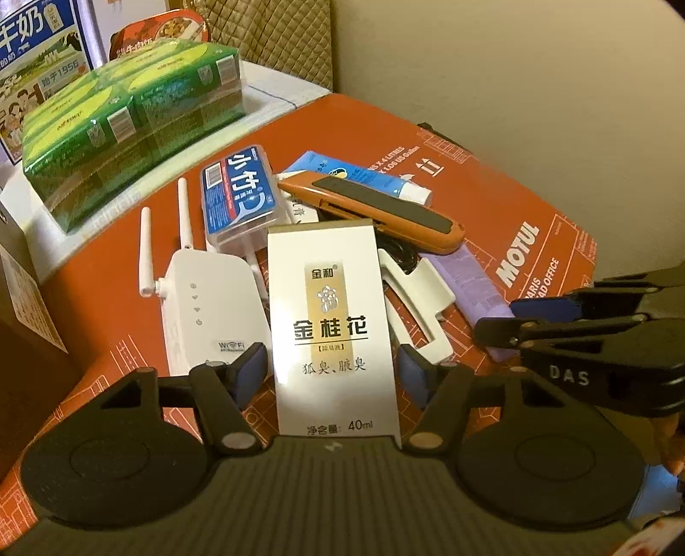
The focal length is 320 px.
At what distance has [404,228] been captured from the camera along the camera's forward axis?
0.225 m

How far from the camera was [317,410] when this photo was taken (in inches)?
5.57

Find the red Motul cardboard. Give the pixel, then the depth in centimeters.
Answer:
[471, 180], 30.7 centimeters

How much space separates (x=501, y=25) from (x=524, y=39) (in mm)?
64

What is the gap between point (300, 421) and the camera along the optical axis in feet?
0.458

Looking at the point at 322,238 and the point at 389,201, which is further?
the point at 389,201

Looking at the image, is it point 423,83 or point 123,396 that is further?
point 423,83

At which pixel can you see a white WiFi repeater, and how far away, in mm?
[204, 307], 165 mm

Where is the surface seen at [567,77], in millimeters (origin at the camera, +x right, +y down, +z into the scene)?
(538, -446, 480)

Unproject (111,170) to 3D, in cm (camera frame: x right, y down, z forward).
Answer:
(-23.0, -10.5, 25.9)

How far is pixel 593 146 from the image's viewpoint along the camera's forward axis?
0.541 m

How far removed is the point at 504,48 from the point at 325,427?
0.838 m

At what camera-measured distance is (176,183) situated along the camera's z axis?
29.8cm

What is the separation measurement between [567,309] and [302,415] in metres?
0.167

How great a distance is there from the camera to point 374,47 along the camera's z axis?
0.764 m

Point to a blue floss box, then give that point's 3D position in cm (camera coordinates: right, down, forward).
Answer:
(239, 193), at (-6.4, -5.4, 20.7)

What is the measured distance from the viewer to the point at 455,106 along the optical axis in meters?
0.752

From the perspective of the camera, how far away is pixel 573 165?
619 mm

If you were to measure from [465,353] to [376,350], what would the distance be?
0.090 meters

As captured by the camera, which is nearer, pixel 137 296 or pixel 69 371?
pixel 69 371
